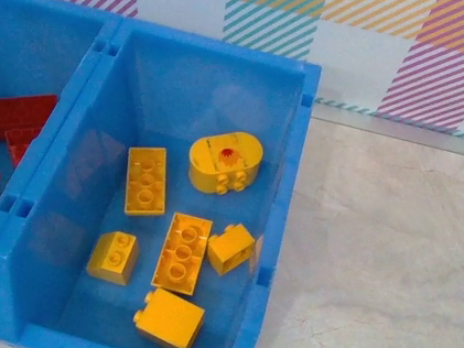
Question: Cropping slivers off the image's upper edge, which object is lost sooner, the square yellow-orange four-stud brick near column 114, row 257 or the yellow brick near column 170, row 319?
(A) the yellow brick (B) the square yellow-orange four-stud brick
Answer: B

Question: If you pan a magnifier downward starting at the photo's top edge, which of the yellow brick near column 170, row 319 or the square yellow-orange four-stud brick near column 114, row 257 does it pass over first?
(A) the yellow brick (B) the square yellow-orange four-stud brick
Answer: B

